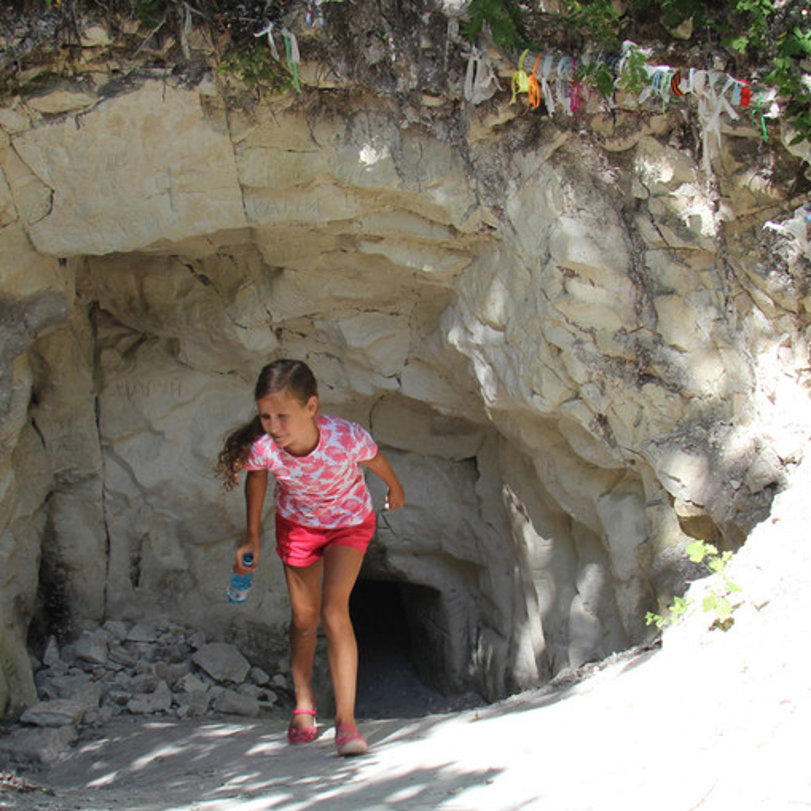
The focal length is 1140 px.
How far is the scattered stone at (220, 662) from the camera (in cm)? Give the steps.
Edges: (193, 663), (249, 663)
Physical span ≈ 32.3 cm
Span in the image = 249 - 193 = 56 px
Distance = focal length * physical span / span in the image = 1140 * 32.3 / 56 = 657.5 cm
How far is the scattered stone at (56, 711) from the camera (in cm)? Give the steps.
Edges: (21, 713), (86, 713)
Physical span ≈ 32.7 cm
Span in the image = 86 - 21 = 65 px
Distance = focal length * physical span / span in the image = 1140 * 32.7 / 65 = 573.5 cm
